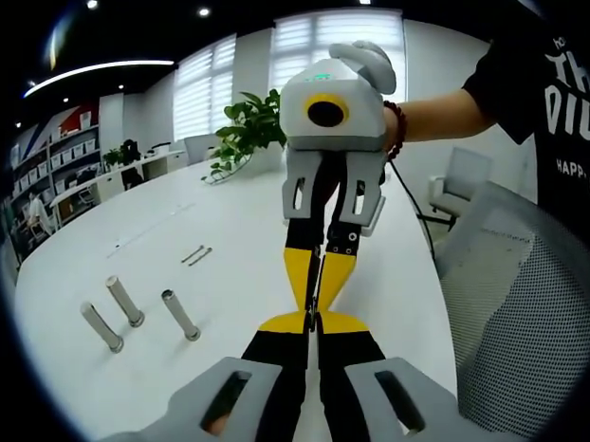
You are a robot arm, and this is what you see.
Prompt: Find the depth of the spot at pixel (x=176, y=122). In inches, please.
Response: 131.6 in

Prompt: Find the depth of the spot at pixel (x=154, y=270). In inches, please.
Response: 10.2 in

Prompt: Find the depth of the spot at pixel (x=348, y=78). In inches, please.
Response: 3.6 in

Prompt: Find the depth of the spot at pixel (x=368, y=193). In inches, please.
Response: 5.3 in

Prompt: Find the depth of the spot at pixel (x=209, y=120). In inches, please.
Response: 118.8 in

